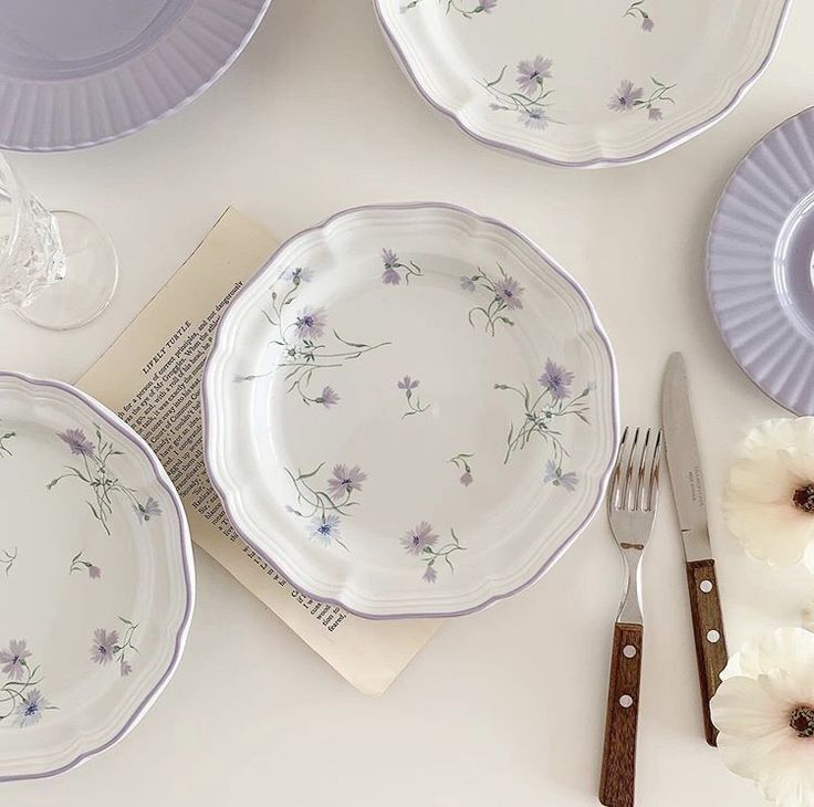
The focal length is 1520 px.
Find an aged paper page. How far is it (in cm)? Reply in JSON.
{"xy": [177, 440], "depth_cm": 81.6}
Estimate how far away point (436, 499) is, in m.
0.807
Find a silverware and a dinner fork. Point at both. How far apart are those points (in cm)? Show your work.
Silverware: pixel (695, 535), depth ≈ 80.7 cm
Dinner fork: pixel (629, 618), depth ≈ 80.4 cm
Gap in the image plane ≈ 5.6 cm
Depth gap = 80.7 - 80.4 = 0.3 cm
Distance = √(gap in the image plane² + depth gap²) = √(5.6² + 0.3²) = 5.6 cm
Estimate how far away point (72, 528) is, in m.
0.798
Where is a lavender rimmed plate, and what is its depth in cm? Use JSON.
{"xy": [411, 412], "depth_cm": 80.8}
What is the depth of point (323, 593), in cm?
78.3
